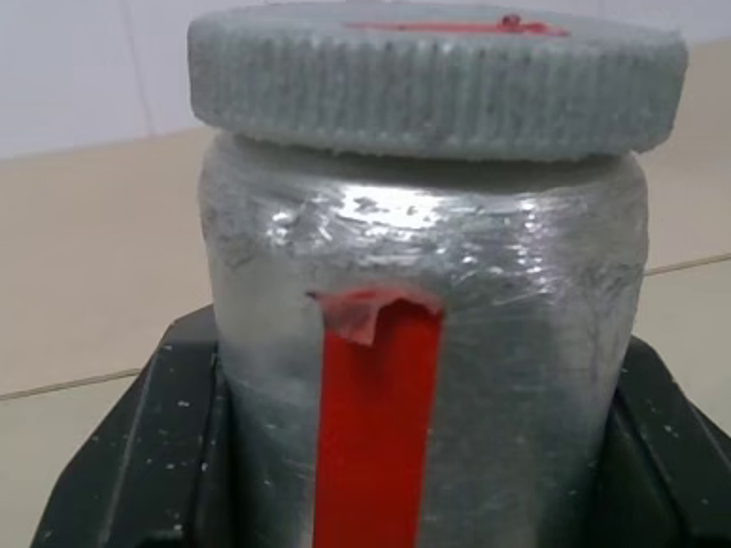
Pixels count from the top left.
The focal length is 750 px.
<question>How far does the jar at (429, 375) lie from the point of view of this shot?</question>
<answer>around 5.9 cm</answer>
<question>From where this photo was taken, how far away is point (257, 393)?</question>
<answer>around 6.7 cm</answer>
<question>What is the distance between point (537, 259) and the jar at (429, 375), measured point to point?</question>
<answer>around 1.2 cm</answer>
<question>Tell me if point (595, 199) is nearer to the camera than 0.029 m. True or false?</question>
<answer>false</answer>
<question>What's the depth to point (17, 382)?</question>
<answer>around 23.5 cm</answer>
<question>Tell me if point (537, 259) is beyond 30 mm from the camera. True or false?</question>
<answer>true</answer>
